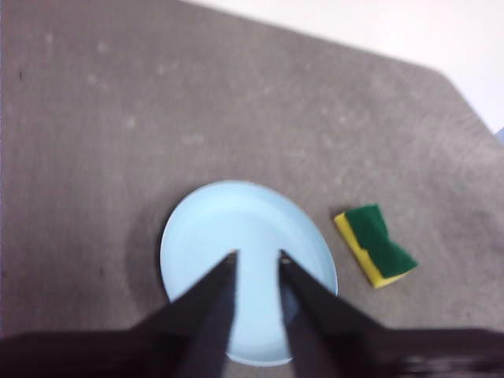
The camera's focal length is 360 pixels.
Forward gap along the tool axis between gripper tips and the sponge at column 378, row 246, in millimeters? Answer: around 308 millimeters
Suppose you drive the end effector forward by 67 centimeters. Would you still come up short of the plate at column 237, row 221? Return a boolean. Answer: false
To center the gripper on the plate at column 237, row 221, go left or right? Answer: left
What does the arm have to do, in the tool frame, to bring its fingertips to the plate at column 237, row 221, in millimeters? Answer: left 25 millimeters, down 114 millimeters, forward 272 millimeters
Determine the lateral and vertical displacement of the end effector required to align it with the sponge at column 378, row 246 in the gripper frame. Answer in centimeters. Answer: right 16.1 centimeters, down 16.8 centimeters
